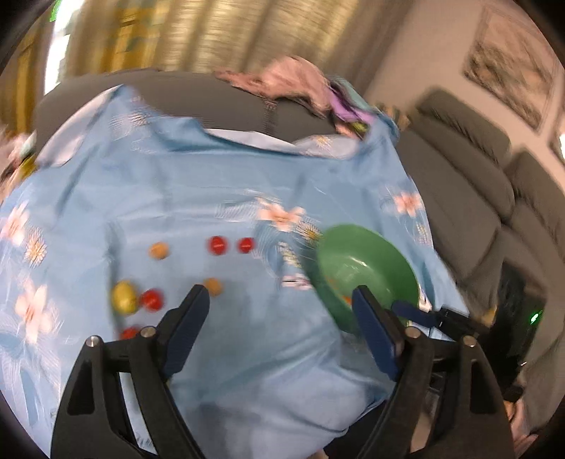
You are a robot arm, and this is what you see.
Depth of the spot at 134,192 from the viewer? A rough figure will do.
13 inches.
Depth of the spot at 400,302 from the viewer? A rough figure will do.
8 inches.
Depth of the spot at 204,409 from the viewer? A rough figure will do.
6 inches.
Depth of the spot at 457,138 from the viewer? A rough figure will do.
28 inches.
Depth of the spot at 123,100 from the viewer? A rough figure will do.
14 inches.
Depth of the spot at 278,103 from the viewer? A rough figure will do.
24 inches.
